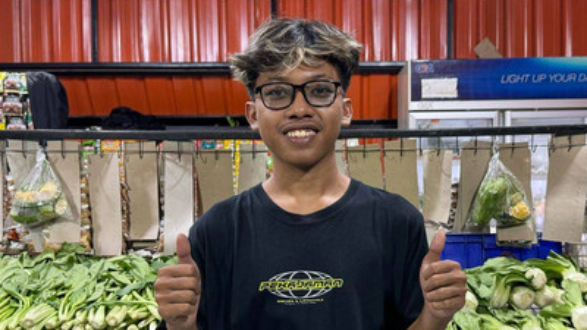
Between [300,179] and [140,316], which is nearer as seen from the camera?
[300,179]

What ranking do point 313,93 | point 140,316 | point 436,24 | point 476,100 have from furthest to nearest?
point 436,24 > point 476,100 > point 140,316 > point 313,93

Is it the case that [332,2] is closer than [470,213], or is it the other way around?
[470,213]

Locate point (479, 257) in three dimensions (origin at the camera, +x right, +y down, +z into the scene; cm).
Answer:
(118, 59, 315)

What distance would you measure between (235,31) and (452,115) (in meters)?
2.78

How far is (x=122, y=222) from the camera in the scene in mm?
2471

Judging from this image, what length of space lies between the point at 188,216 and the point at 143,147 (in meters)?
0.37

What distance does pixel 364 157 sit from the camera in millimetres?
2320

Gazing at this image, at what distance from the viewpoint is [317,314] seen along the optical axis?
4.53ft

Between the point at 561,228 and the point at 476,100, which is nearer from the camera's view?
the point at 561,228

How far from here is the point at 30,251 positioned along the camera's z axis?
3.04 meters

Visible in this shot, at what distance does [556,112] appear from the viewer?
16.5 feet

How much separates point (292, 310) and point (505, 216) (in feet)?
4.21

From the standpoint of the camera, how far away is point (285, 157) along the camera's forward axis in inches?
56.1

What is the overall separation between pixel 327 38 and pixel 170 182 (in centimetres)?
117

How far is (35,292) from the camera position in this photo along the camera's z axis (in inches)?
90.2

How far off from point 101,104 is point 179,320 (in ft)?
18.2

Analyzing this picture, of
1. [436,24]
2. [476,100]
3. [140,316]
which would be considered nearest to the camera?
[140,316]

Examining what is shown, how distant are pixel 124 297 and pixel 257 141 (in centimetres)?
91

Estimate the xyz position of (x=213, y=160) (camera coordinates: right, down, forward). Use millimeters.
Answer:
(-352, -17, 2330)

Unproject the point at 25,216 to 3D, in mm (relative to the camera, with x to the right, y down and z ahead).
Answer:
(-1137, 223, 2286)

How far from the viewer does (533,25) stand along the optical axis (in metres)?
5.96

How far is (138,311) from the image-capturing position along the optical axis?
204 cm
